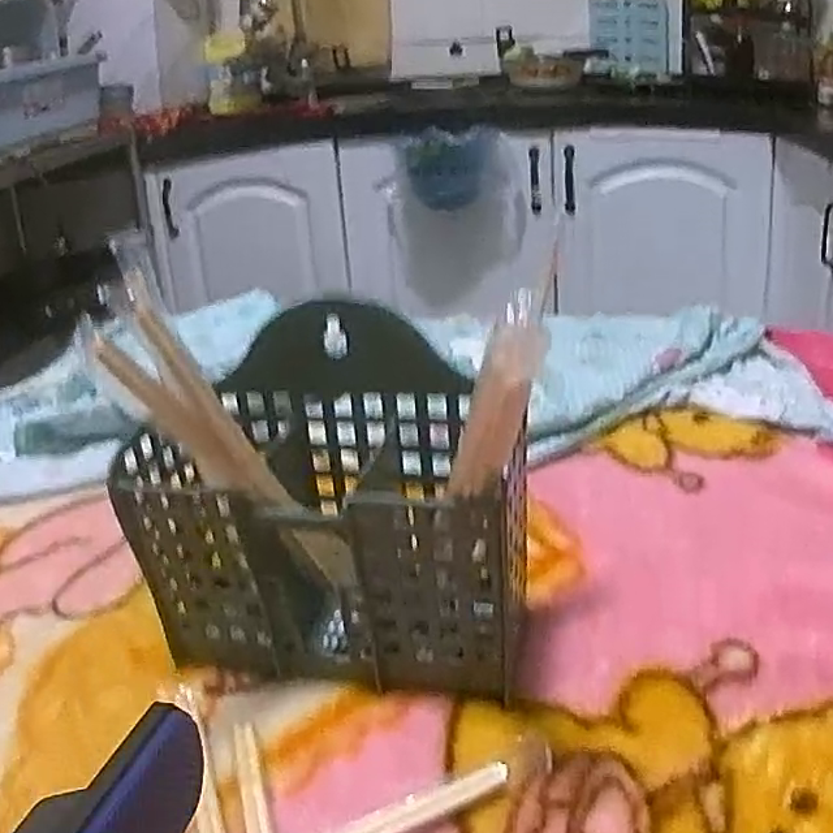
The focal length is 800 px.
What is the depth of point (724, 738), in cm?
32.2
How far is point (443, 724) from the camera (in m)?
0.336
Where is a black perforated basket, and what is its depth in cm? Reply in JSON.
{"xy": [353, 414], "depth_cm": 36.0}
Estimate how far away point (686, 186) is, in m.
1.370
